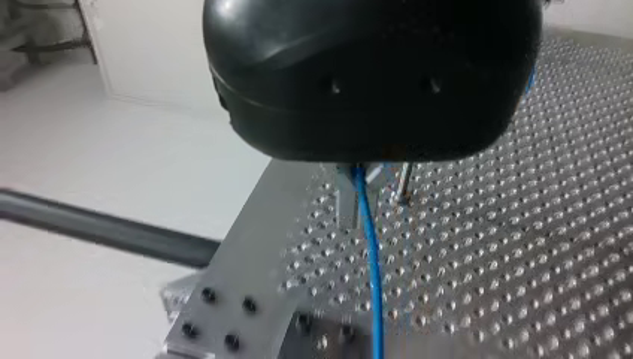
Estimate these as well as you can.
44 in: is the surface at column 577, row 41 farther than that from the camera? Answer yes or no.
No
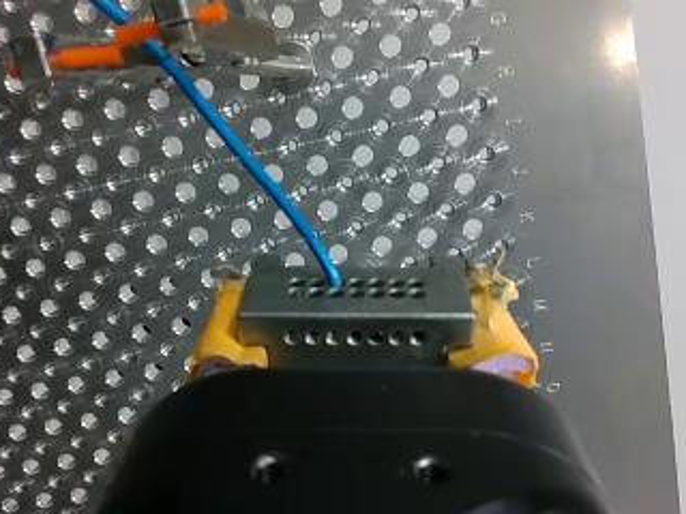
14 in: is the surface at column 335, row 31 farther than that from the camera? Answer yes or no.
No
